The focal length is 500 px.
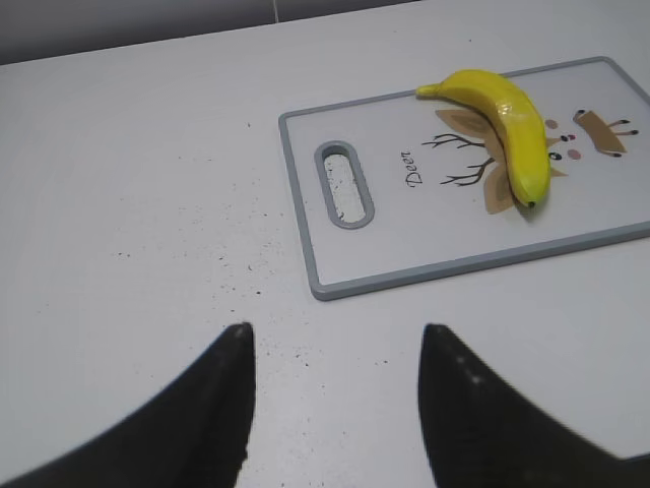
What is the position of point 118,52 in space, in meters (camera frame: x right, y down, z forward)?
(-0.255, -0.215, 0.611)

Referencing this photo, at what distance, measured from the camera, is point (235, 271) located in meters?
0.397

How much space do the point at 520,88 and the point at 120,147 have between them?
40.2 cm

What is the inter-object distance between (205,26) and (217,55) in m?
0.094

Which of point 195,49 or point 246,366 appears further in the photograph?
point 195,49

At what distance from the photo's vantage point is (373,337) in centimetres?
35.4

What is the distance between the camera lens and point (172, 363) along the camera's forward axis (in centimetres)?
35.2

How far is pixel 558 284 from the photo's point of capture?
369 millimetres

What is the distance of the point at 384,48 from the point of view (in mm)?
573

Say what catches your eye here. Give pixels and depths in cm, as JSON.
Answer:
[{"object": "board", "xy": [335, 280], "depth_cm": 37.8}]

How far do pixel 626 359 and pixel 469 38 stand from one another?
39.0cm

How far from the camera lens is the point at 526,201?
0.388m

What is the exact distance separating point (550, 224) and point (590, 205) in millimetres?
39

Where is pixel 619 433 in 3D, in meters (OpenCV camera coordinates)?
(0.175, 0.123, 0.303)

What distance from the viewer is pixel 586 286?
1.201ft

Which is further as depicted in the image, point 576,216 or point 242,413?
point 576,216

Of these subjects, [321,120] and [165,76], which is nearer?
[321,120]

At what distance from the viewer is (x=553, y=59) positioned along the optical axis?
0.534 meters
